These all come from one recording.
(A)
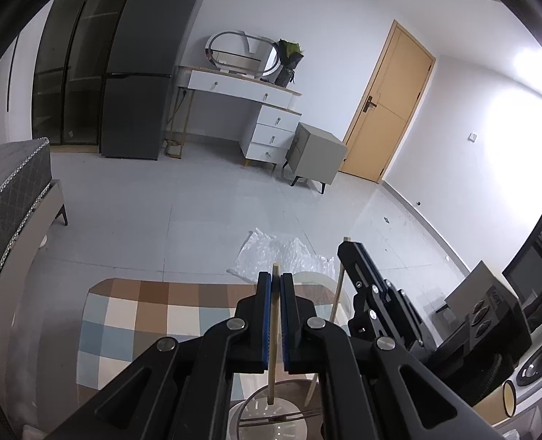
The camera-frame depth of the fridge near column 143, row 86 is 1.1 m.
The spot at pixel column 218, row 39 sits 1.4 m from the camera.
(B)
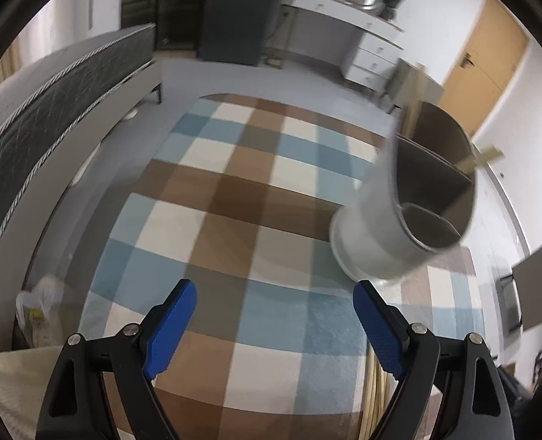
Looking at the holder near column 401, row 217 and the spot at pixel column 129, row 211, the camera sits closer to the holder near column 401, row 217.
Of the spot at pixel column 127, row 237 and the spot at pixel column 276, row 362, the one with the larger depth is the spot at pixel column 127, row 237.
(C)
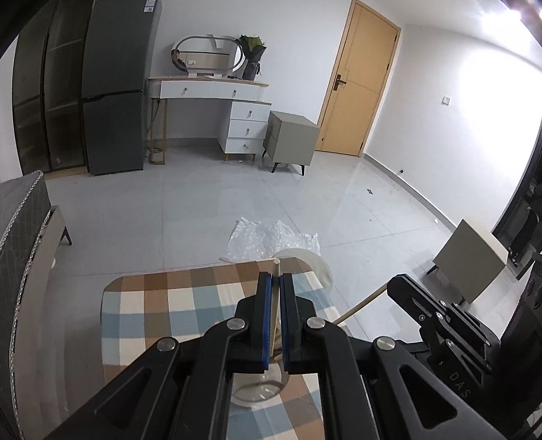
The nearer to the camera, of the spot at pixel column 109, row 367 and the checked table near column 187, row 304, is the spot at pixel column 109, row 367.
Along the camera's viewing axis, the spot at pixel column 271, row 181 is 1.8 m out.
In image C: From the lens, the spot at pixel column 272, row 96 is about 2.0 m away.
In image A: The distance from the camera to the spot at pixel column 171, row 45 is 1.0 m.
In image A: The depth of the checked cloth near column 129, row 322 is 0.3 m.
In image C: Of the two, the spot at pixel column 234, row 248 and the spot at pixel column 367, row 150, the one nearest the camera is the spot at pixel column 234, row 248.
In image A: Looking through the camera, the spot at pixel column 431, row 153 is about 2.2 m away.
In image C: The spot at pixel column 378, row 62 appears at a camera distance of 2.1 m.
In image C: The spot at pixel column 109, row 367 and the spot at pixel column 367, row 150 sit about 3.5 m from each other.
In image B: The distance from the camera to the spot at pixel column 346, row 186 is 0.3 m.
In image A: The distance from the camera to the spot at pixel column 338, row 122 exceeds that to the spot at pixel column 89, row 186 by 1.2 m.
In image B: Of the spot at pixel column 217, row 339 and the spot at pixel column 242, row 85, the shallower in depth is the spot at pixel column 217, row 339.
